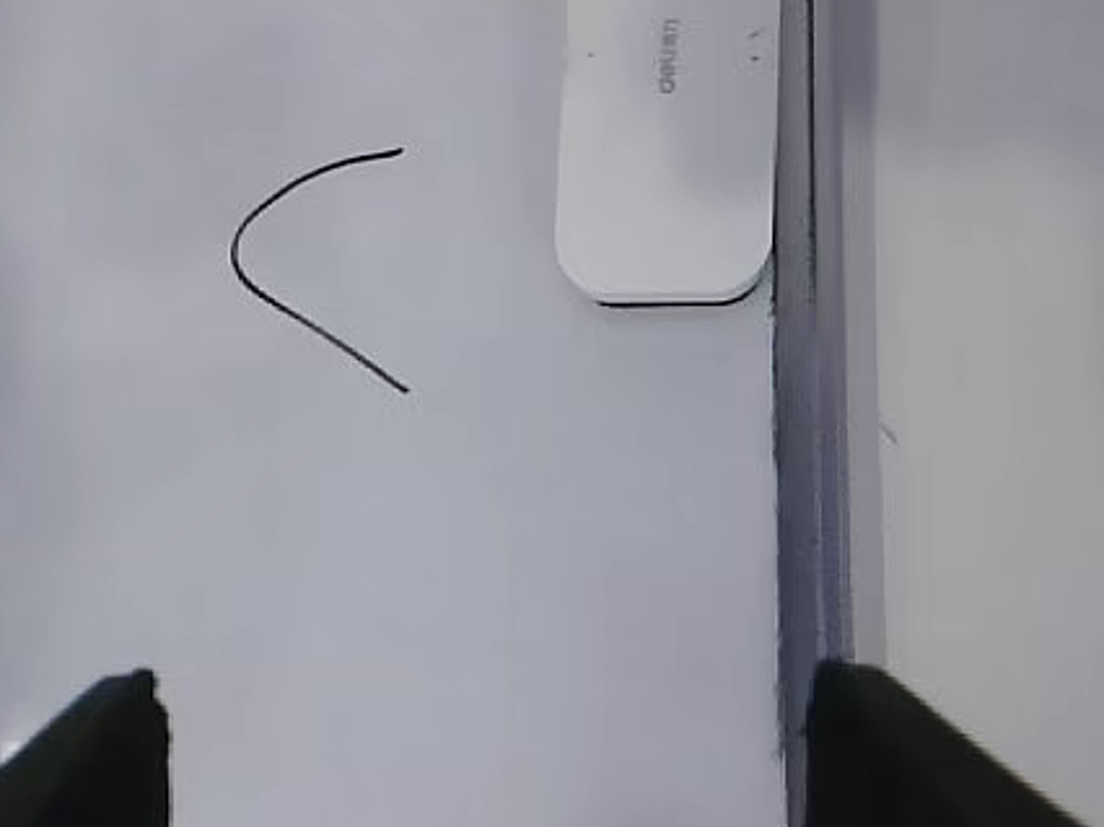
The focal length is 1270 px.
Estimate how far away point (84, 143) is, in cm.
44.0
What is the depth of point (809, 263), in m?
0.38
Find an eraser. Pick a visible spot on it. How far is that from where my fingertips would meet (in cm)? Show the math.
Where the fingertips would meet: at (478, 753), depth ≈ 12.1 cm
Eraser: at (675, 104), depth ≈ 36.8 cm
Ahead = object depth − fingertip depth = 36.8 − 12.1 = 24.7 cm
Right of the fingertips ≈ 5.4 cm
Down from the fingertips ≈ -13.6 cm
Total distance = √(ahead² + right² + down²) = √(24.7² + 5.4² + (-13.6)²) = 28.7 cm
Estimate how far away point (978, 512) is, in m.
0.37
